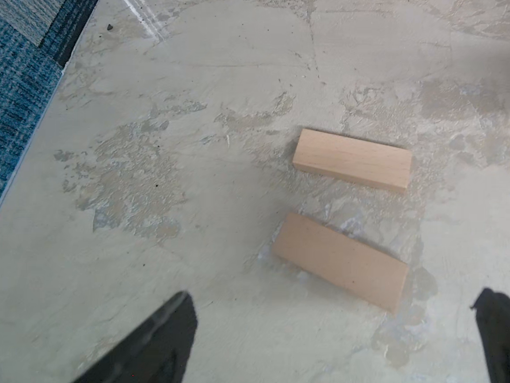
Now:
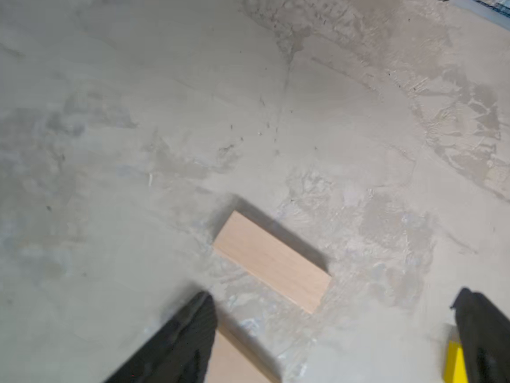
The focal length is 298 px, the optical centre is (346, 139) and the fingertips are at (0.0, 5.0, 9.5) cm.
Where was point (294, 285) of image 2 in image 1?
[378, 168]
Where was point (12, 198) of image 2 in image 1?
[128, 188]
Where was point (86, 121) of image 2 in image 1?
[168, 117]
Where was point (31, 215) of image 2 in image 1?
[145, 194]
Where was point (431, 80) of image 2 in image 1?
out of view
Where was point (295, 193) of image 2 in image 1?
[351, 107]
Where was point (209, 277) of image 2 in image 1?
[301, 195]
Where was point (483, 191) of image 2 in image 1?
out of view
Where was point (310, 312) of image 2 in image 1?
[405, 194]
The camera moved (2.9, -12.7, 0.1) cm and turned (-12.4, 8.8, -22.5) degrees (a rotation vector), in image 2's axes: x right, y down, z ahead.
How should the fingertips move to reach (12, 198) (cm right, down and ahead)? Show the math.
Same point in image 1: (128, 188)
Lens distortion: small
Corrected for the turn = (128, 188) rotated by (12.4, -8.8, 22.5) degrees = (54, 16)
Shift in y = 16 − 198 = -182 px
Pixels from centre = 16 − 139 = -123 px
Depth = (focal length × move down − pixels from centre × move ahead) ÷ shift = (298 × (-12.7) − (-123) × 0.1) ÷ (-182) = (-3784.6 − (-12.3)) ÷ (-182) = -3772.3 ÷ (-182) = 20.7 cm
Right of the camera ≈ -23.3 cm
Down from the camera ≈ 3.9 cm
From the fingertips = (right, down, depth) − fingertips = (-23.3, 3.9, 20.7) − (0.0, 5.0, 9.5) = (-23.3, -1.1, 11.2) cm
Would the fingertips close on that exact spot? no
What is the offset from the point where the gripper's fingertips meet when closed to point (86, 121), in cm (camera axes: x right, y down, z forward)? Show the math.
Same point in image 1: (168, 117)
Lens distortion: small
Corrected for the turn = (168, 117) rotated by (12.4, -8.8, 22.5) degrees = (125, -46)
Shift in y = -46 − 121 = -167 px
Pixels from centre = -46 − 139 = -185 px
Depth = (focal length × move down − pixels from centre × move ahead) ÷ shift = (298 × (-12.7) − (-185) × 0.1) ÷ (-167) = (-3784.6 − (-18.5)) ÷ (-167) = -3766.1 ÷ (-167) = 22.6 cm
Right of the camera = (x − centre x) × depth ÷ focal length = (86 − 346) × 22.6 ÷ 298 = -19.7 cm
Down from the camera = (y − centre y) × depth ÷ focal length = (121 − 139) × 22.6 ÷ 298 = -1.4 cm
From the fingertips = (right, down, depth) − fingertips = (-19.7, -1.4, 22.6) − (0.0, 5.0, 9.5) = (-19.7, -6.4, 13.1) cm
Would the fingertips close on that exact spot? no
